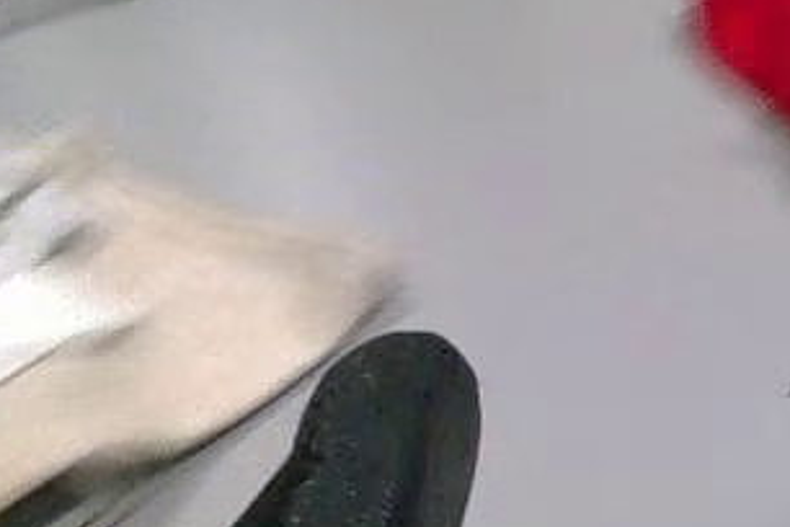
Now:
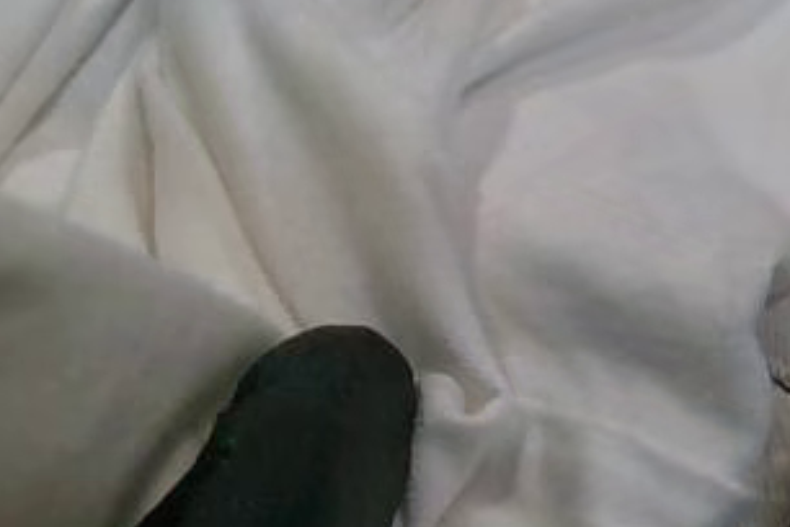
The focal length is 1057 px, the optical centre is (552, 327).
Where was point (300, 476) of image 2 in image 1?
on the gripper
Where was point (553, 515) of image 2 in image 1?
out of view
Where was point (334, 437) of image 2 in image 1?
on the gripper
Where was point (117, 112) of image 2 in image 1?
out of view
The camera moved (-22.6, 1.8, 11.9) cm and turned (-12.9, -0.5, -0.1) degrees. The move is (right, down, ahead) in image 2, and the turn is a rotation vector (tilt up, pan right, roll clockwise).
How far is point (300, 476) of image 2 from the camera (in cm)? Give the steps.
Same point in image 1: it moves with the camera, so can't triangulate
Depth by eye ≈ 7.4 cm
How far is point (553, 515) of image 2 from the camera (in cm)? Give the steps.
Same point in image 1: out of view, so can't triangulate
Depth by eye ≈ 9.5 cm
